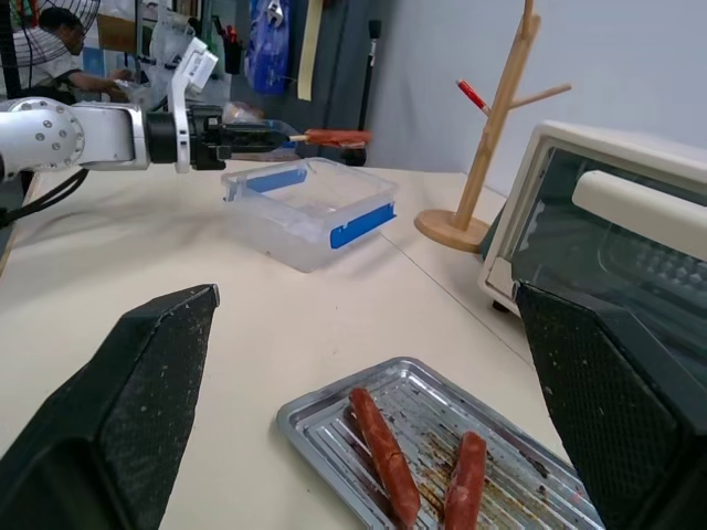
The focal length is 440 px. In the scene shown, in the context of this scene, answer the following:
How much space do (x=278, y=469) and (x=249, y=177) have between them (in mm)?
334

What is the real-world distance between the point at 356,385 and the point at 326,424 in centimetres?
4.1

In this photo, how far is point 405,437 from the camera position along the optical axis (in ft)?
0.879

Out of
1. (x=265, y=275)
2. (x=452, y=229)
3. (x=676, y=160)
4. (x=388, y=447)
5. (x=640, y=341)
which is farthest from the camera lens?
(x=452, y=229)

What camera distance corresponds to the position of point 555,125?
0.381 meters

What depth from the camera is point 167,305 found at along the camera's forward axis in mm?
80

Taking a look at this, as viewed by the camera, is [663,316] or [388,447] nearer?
[388,447]

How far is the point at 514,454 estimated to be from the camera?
10.77 inches

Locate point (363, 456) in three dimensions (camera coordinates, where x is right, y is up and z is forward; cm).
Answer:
(0.9, -10.9, 24.7)

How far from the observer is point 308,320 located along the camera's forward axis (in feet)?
1.204

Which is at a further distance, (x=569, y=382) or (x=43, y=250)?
(x=43, y=250)

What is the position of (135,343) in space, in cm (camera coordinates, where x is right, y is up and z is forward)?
(-3.3, -1.2, 6.7)

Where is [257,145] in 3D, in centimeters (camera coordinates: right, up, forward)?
(-9.2, 12.3, 44.6)

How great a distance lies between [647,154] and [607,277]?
0.353ft

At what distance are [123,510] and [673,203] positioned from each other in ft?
1.172

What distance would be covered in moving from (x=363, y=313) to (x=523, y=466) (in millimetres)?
180

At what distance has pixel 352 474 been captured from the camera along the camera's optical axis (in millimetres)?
234

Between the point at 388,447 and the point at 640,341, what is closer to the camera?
the point at 640,341

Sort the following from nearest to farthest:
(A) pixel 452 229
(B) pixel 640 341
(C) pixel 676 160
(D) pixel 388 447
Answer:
(B) pixel 640 341, (D) pixel 388 447, (C) pixel 676 160, (A) pixel 452 229

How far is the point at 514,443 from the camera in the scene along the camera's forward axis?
0.924 feet

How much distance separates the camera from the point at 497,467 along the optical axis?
26.0 cm

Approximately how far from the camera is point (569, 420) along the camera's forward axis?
0.261ft

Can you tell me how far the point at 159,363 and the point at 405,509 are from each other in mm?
184
